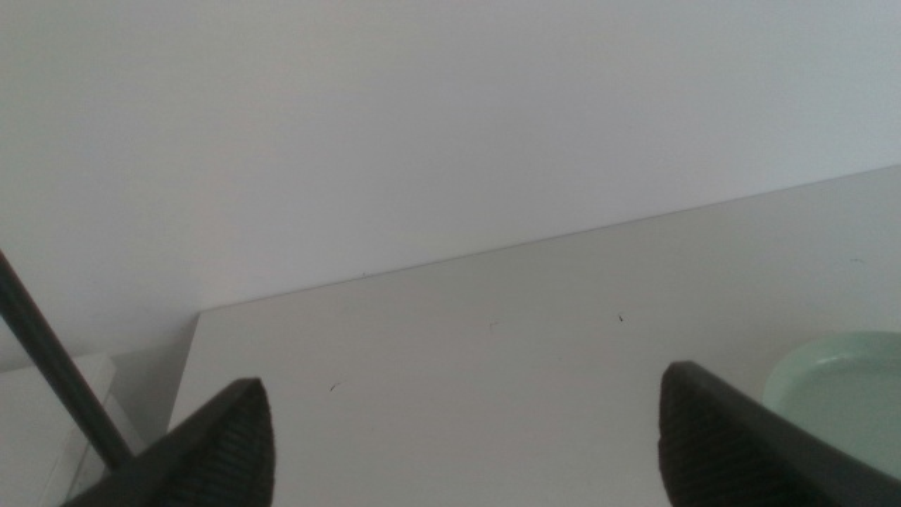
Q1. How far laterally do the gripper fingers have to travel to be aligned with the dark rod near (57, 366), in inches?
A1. left 10.7

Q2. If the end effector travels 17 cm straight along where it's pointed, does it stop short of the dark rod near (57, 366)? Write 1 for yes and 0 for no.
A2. 1

